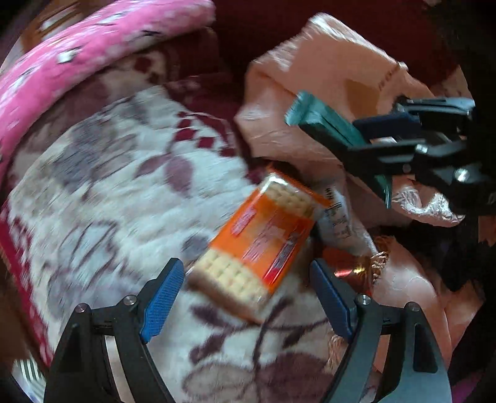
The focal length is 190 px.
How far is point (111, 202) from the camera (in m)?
0.157
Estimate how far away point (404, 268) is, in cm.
14.6
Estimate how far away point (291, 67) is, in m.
0.151
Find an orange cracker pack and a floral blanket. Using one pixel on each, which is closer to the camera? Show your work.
Orange cracker pack: at (257, 238), depth: about 13.9 cm
Floral blanket: at (108, 186), depth: about 16.4 cm
Compare the depths: 13.9 < 16.4
Answer: orange cracker pack
